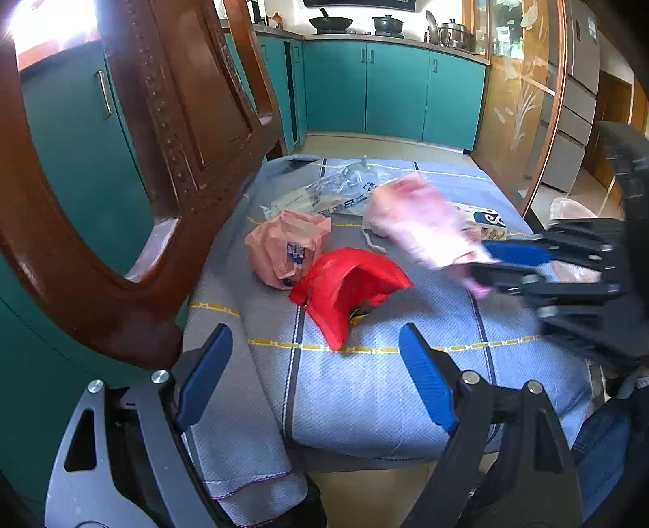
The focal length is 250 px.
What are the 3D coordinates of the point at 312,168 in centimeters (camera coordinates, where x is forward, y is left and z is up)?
(39.0, 0.4, 15.2)

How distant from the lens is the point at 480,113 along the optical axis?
1.234 metres

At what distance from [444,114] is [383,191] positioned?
1720 mm

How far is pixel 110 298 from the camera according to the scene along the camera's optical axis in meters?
0.094

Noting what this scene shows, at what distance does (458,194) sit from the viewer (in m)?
0.322

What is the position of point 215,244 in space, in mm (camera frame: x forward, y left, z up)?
(218, 91, 16)

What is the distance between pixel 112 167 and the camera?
0.315m

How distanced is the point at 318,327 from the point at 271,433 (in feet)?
0.305

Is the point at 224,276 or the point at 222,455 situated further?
the point at 224,276

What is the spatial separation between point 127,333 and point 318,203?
0.647 feet

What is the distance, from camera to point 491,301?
0.646 ft

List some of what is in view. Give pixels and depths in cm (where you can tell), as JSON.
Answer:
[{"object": "crumpled pink bag", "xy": [284, 244], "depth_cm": 20.6}, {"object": "blue cushion", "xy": [366, 390], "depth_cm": 16.0}, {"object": "clear plastic bag", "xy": [333, 190]}]

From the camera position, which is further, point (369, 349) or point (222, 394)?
point (369, 349)

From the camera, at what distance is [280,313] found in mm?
211

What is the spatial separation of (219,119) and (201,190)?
3.45 inches

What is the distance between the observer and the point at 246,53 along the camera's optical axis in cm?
26.0

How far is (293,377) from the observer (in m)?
0.170

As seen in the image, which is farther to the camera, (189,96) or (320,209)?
(320,209)
